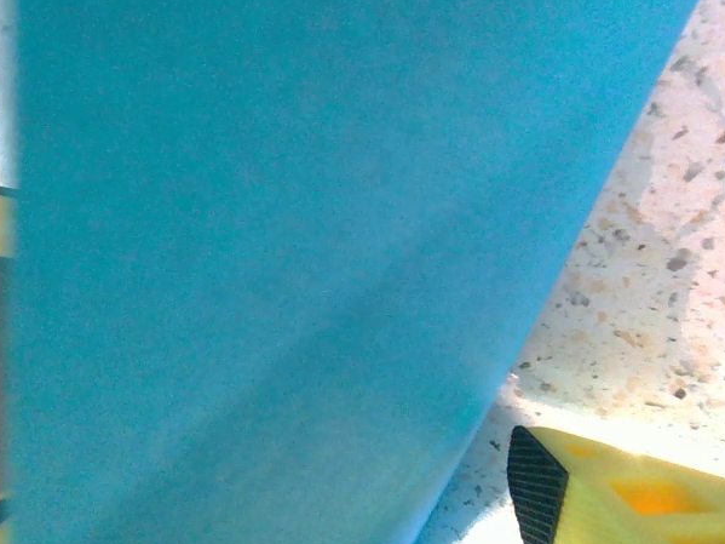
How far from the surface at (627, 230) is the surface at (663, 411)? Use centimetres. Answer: 4 centimetres
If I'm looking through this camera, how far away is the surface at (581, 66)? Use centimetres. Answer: 7 centimetres
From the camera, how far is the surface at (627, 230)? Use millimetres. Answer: 89 millimetres
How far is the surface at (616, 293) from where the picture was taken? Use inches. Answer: 4 inches
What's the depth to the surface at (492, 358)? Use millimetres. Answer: 97 millimetres
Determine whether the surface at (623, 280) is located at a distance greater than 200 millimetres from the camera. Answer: no
